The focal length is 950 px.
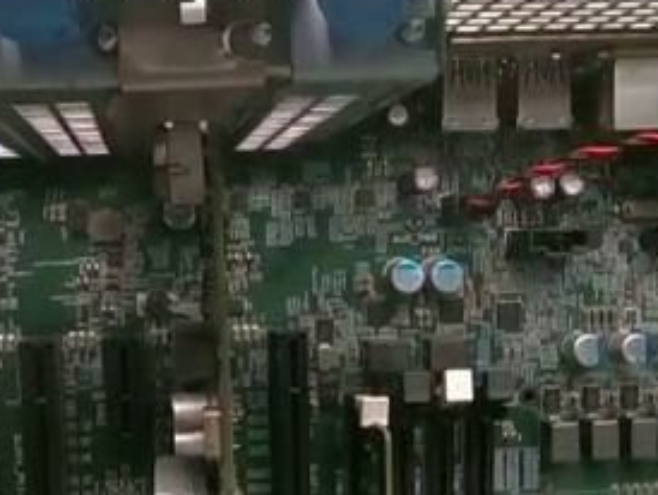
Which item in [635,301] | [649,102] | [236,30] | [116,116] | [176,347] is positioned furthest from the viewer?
[635,301]

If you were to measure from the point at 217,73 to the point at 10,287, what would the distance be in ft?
0.404

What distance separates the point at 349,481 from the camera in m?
0.241

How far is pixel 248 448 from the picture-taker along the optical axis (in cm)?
23.8

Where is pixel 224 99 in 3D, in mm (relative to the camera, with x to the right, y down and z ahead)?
(-16, -22, 140)

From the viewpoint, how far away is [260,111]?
0.515 ft

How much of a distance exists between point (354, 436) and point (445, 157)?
2.88 inches

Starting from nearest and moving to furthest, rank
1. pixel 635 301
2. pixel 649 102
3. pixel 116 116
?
pixel 116 116, pixel 649 102, pixel 635 301

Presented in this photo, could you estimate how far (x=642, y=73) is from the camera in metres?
0.226

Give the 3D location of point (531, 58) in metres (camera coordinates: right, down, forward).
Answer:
(0.046, -0.043, 0.233)

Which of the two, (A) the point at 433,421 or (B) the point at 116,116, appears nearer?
(B) the point at 116,116

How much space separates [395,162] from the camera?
0.799 feet

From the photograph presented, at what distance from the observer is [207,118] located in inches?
6.35

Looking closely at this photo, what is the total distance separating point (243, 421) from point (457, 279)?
6.4 centimetres

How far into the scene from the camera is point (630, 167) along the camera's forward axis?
25.5 cm

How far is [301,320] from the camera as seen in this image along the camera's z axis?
24.0 centimetres

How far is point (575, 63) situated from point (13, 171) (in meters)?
0.137

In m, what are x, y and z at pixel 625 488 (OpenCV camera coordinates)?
(0.077, 0.064, 0.256)

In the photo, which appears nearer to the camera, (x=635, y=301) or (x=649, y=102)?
(x=649, y=102)

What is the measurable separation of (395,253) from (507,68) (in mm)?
51

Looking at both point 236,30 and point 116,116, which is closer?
point 236,30

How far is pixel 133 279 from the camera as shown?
23.2cm

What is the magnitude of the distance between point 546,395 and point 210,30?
0.522 feet
